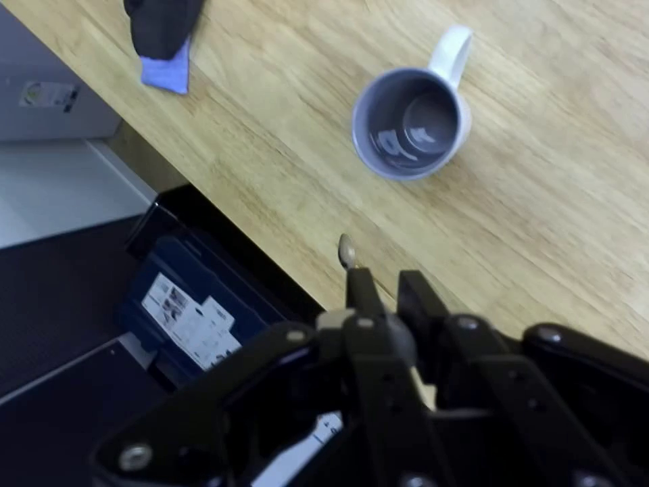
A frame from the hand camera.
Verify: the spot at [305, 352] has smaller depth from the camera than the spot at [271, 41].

yes

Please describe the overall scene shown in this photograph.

The photograph looks down on a light wooden surface from a camera mounted near a black gripper. A mug, a spoon-like metal item and a piece of dark fabric with a lilac-blue end rest on the surface. Beyond its edge are dark and pale objects, including a dark blue one bearing a white label.

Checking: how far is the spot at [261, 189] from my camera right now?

58.1 centimeters

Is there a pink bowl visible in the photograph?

No, there is no pink bowl visible.

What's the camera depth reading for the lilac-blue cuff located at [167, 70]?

57.9 centimeters

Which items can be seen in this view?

Mug, spoon-like metal item, dark and lilac-blue fabric, labelled dark blue object, black gripper.

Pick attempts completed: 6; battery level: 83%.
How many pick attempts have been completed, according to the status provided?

According to the status, 6 pick attempts have been completed.

